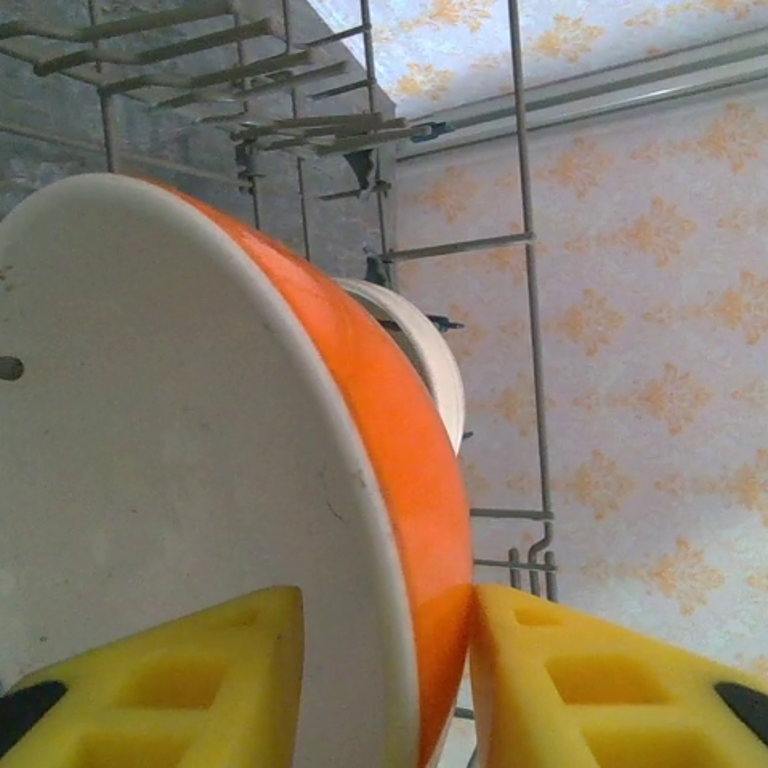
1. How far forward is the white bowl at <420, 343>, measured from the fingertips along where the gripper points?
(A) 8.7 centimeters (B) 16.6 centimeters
B
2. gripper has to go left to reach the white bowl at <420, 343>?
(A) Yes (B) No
B
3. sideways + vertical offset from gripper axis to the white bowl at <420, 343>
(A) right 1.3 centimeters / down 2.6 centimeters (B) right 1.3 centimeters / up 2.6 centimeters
A
